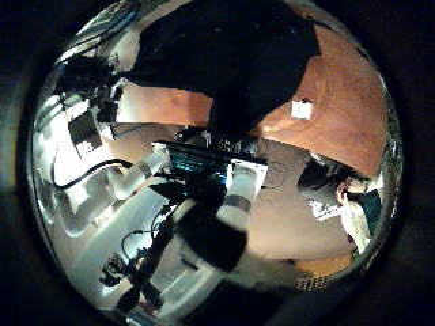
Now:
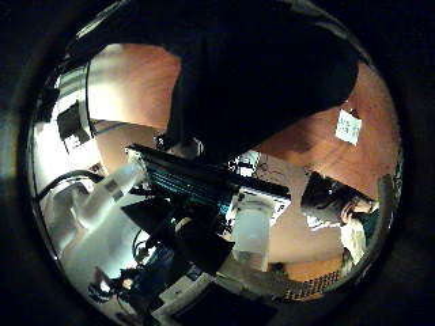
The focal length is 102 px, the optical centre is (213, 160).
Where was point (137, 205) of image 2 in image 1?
[160, 185]
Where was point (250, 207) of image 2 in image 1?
[240, 172]
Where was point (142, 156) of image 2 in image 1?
[166, 146]
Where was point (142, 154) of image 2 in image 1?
[166, 145]
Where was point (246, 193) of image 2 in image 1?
[236, 162]
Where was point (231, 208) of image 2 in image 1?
[228, 175]
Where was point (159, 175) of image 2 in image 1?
[178, 160]
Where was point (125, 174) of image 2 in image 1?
[153, 160]
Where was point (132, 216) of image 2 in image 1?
[157, 190]
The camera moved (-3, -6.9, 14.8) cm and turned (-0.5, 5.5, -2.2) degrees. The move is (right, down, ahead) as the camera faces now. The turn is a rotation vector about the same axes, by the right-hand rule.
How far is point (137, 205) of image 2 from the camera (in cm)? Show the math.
In image 1: (160, 185)
Lens distortion: too large to triangulate
Depth by eye: about 35.3 cm
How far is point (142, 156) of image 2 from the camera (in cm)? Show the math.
In image 1: (166, 146)
Lens distortion: too large to triangulate
Depth by eye: about 32.0 cm
